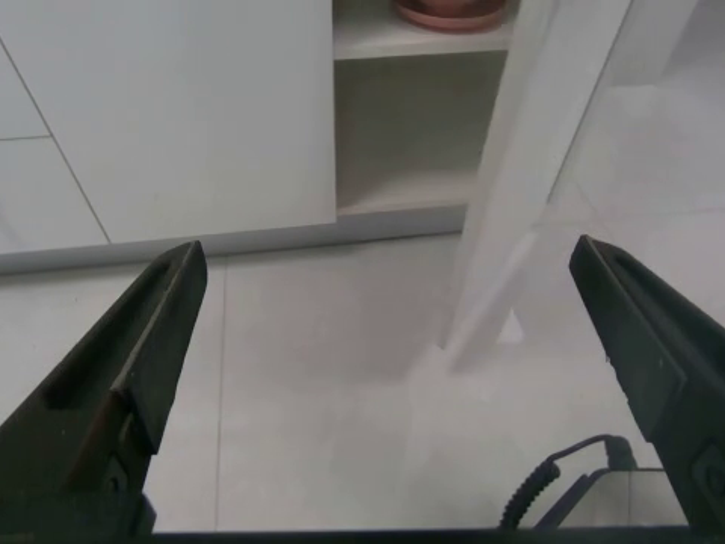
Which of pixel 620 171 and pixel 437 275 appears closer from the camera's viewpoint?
pixel 437 275

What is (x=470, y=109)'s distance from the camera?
105.4 centimetres

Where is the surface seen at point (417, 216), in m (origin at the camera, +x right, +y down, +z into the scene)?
(0.105, -0.106, 0.963)

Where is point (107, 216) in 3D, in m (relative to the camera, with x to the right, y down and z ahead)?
(-0.404, -0.087, 0.778)

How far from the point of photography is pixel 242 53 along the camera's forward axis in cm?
62.1

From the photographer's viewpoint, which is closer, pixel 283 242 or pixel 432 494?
pixel 432 494

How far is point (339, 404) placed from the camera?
30.50 inches

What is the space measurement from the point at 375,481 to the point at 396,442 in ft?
0.22

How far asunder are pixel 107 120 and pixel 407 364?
57.0 centimetres

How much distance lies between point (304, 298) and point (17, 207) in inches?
18.48

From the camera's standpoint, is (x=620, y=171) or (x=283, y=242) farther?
(x=620, y=171)

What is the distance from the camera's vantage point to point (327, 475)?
0.71 meters

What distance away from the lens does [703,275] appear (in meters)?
1.00

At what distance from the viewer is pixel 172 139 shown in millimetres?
697

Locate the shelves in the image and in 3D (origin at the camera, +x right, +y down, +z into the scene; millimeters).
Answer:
[410,37], at (62, -310, 659)

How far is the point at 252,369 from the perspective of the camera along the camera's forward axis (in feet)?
2.65

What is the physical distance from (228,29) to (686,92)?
1.36 metres

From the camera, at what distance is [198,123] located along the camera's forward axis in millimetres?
683
